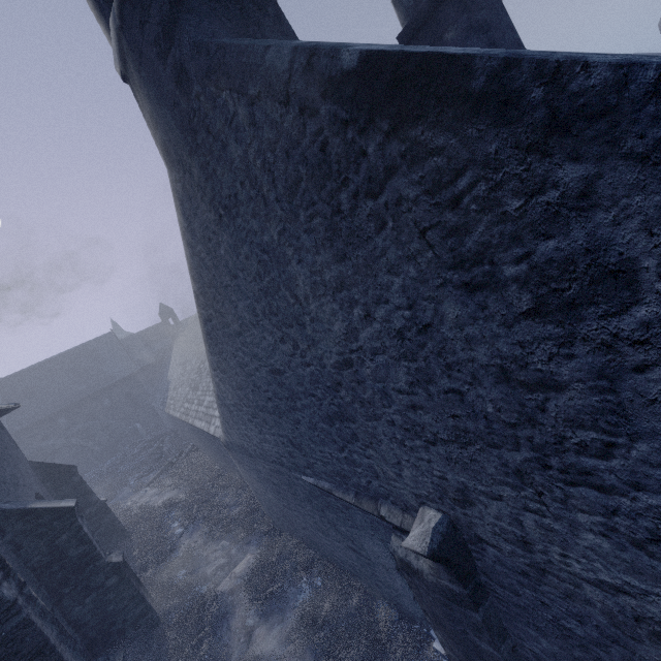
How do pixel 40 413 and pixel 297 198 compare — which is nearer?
pixel 297 198

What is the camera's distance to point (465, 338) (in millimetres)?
2100

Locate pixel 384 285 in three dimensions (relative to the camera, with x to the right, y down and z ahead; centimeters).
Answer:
(40, -33, 245)

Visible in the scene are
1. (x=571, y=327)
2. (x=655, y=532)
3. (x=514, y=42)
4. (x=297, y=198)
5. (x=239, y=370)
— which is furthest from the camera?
(x=514, y=42)

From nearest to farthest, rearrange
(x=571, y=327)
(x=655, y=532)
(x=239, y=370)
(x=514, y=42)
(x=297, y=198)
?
(x=571, y=327) < (x=655, y=532) < (x=297, y=198) < (x=239, y=370) < (x=514, y=42)

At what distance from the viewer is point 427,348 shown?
2412 millimetres

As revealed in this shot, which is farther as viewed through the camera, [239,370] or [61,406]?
[61,406]

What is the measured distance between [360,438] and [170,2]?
15.7 ft

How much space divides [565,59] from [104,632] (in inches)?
495

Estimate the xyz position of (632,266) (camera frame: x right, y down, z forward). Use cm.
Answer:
(119, -25, 130)

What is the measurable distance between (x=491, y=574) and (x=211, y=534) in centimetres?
1115

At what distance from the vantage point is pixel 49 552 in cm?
773

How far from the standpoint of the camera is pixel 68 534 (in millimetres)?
7957

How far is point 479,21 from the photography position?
19.9ft

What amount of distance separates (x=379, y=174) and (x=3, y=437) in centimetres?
1607

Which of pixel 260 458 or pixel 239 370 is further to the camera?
pixel 260 458

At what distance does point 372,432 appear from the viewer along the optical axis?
3725mm

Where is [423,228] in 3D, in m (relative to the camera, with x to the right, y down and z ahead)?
(0.55, -0.60, 1.96)

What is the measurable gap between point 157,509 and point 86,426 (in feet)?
85.1

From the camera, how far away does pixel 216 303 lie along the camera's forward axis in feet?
17.9

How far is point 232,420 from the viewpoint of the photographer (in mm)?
7980

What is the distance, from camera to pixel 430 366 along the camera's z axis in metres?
2.47

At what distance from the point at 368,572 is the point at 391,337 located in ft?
18.7
